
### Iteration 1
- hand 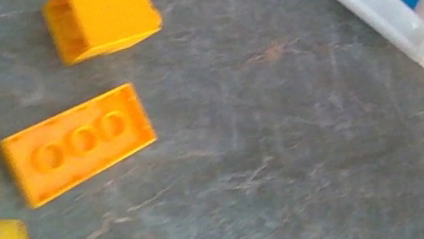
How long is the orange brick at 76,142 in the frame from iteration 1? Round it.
6 centimetres


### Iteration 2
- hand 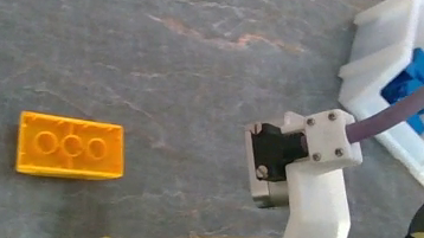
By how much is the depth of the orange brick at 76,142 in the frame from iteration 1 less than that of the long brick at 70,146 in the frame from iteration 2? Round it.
6 centimetres

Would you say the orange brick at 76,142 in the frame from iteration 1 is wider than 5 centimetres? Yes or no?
No

